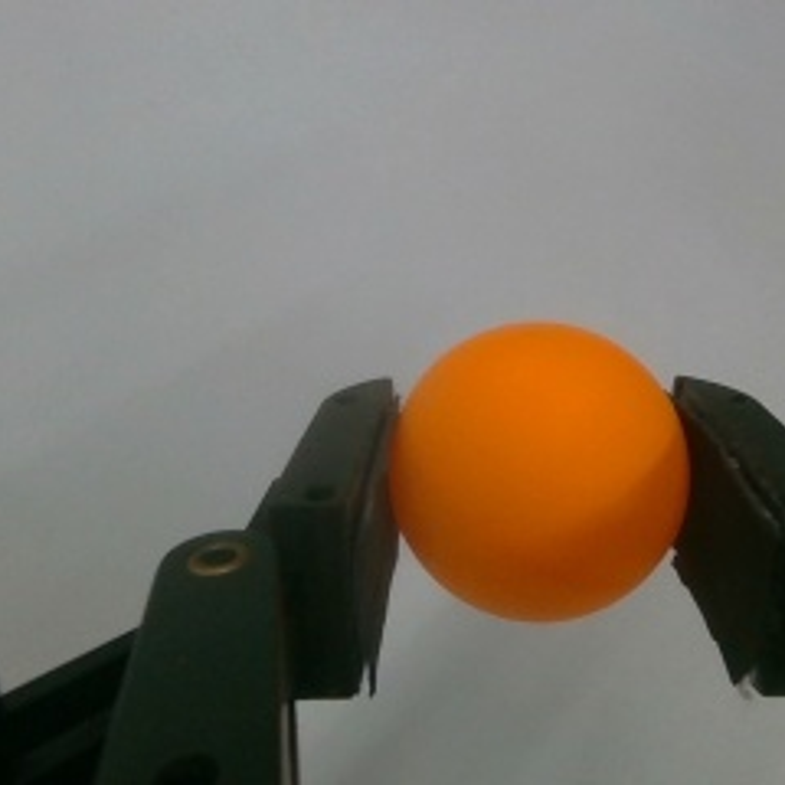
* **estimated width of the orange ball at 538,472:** 3.6 cm
